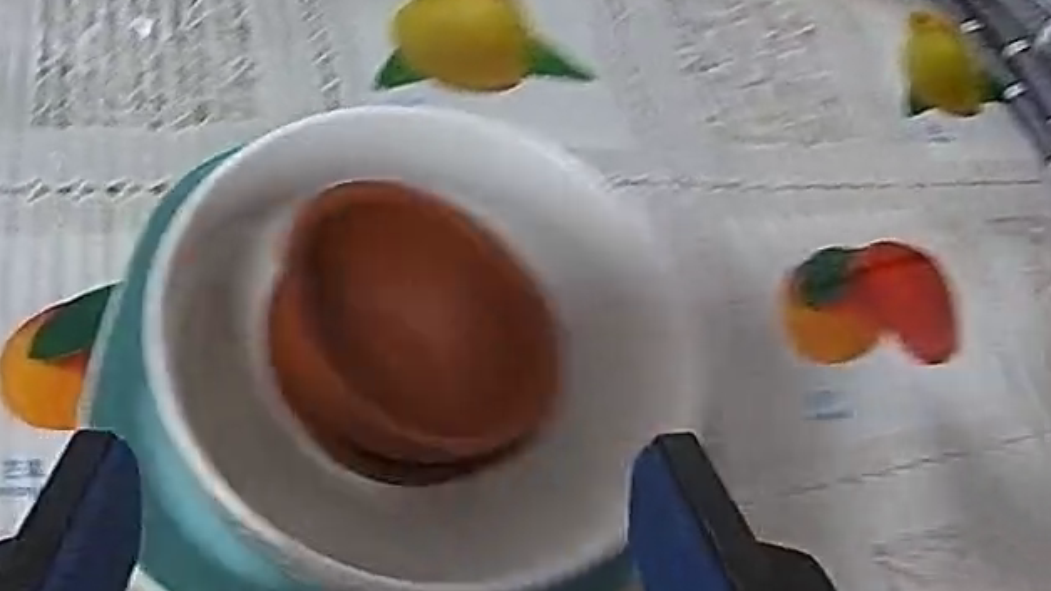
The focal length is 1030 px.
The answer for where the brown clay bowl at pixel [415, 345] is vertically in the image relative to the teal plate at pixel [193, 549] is up.
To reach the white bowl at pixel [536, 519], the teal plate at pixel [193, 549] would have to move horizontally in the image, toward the right.
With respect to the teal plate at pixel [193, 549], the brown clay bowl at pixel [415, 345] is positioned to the right in the frame.
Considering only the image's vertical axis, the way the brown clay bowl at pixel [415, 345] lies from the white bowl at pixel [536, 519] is up.
